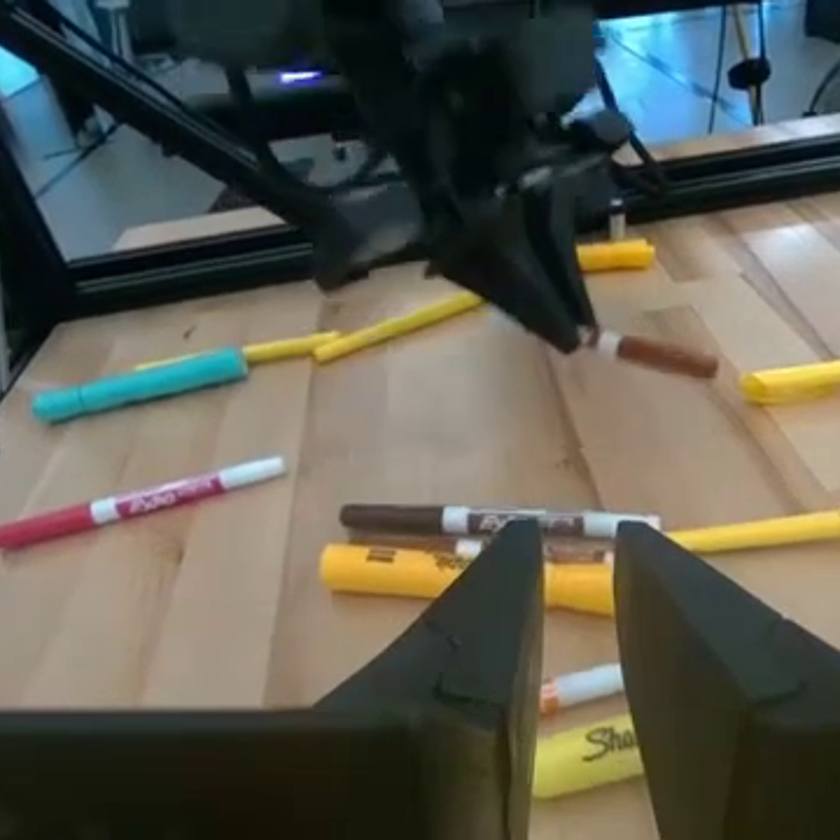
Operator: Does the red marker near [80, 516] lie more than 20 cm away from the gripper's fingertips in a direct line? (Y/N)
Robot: Y
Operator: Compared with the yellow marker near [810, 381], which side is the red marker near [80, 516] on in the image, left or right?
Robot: left
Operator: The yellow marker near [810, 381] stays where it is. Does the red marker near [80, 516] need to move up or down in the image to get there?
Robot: up
